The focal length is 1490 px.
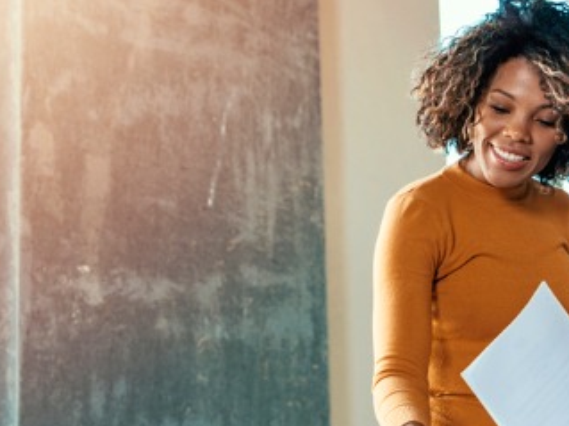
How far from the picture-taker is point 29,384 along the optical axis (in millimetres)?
3304

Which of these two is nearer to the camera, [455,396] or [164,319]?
[455,396]

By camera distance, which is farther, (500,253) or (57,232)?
(57,232)

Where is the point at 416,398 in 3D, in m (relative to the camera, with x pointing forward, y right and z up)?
(2.13, 0.19, -0.27)

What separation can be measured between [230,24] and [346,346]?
95 centimetres

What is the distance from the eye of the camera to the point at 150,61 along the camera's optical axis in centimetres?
371

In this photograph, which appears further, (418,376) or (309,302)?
(309,302)

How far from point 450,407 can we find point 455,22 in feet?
10.1

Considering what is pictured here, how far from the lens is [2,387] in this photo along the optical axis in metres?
3.32

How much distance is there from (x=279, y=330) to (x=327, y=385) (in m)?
0.22

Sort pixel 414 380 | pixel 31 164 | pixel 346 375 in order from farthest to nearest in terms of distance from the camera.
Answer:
pixel 346 375 > pixel 31 164 > pixel 414 380

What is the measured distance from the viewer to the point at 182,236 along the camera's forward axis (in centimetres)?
367

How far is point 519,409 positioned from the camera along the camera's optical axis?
1981mm

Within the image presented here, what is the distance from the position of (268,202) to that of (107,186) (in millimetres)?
525

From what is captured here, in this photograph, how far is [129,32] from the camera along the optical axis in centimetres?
368

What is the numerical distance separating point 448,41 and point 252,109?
142cm

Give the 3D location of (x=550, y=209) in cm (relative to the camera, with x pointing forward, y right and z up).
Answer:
(250, 44, 1)

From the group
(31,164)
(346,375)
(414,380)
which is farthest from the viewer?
(346,375)

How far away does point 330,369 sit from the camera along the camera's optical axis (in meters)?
4.11

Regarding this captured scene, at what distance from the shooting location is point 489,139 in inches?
94.2

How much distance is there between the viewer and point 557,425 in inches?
79.0

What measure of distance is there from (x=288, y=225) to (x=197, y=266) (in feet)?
1.16

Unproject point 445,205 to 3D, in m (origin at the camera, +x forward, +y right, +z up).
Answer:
(2.34, 0.25, 0.01)
